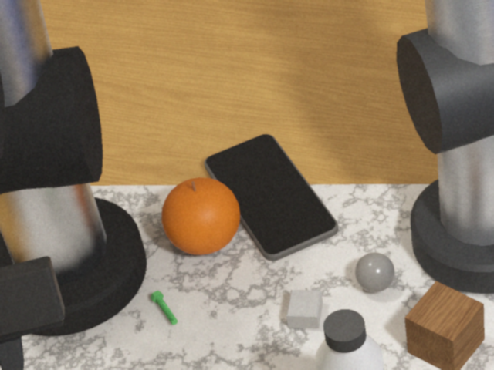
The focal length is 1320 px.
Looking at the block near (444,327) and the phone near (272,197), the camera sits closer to the block.
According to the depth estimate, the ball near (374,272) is 110 cm from the camera.
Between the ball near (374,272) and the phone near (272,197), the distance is 15 cm.
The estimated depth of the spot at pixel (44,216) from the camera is 107 cm.
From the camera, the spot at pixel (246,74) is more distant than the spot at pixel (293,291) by 25 cm.
